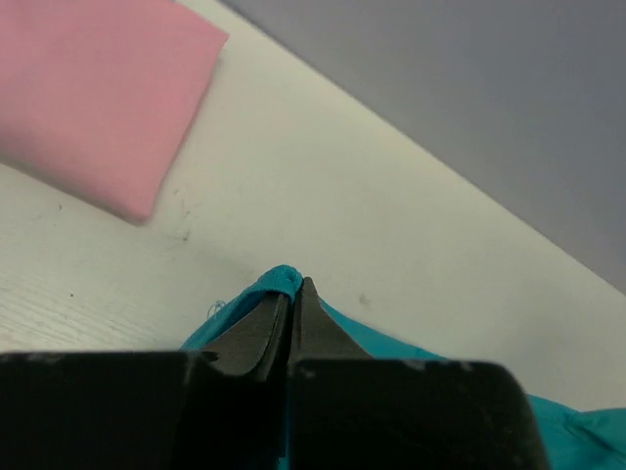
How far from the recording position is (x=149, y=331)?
11.55 inches

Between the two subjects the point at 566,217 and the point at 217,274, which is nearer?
the point at 217,274

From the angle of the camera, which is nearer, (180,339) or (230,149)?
(180,339)

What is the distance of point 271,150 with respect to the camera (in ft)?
1.34

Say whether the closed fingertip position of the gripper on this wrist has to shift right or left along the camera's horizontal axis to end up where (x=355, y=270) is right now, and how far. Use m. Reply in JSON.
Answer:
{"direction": "right", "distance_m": 0.053}

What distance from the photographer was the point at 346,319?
385 mm

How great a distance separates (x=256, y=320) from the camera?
0.10 meters

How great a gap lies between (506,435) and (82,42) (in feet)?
1.18

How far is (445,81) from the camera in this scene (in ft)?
1.46

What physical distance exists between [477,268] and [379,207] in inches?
6.86

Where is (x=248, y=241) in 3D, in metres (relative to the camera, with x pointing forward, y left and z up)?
(0.361, 0.058, -0.002)

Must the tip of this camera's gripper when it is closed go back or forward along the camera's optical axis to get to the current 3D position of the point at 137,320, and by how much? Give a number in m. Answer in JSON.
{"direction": "forward", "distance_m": 0.143}

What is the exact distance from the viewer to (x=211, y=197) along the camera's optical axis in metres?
0.36

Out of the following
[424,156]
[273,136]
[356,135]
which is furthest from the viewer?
[424,156]

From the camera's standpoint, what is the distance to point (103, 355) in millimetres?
34

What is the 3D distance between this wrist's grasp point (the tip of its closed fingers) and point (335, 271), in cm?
25.1

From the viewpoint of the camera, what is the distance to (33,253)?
27.3 centimetres

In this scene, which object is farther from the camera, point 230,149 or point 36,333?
point 230,149

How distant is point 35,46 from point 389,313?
0.38 metres

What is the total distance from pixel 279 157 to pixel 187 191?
4.34 inches

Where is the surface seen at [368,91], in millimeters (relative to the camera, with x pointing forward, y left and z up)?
(491, -73, 189)

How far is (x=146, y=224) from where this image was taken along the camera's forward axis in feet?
1.05

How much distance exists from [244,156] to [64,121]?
0.525ft

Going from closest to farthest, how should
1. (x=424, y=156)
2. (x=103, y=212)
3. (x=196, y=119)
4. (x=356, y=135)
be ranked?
1. (x=103, y=212)
2. (x=196, y=119)
3. (x=356, y=135)
4. (x=424, y=156)

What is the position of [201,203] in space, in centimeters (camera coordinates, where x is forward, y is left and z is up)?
(35.0, 10.0, 3.3)

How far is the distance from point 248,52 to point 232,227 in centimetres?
21.8

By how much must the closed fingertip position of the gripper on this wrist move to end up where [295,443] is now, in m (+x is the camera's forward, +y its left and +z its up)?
(-0.120, -0.004, 0.002)
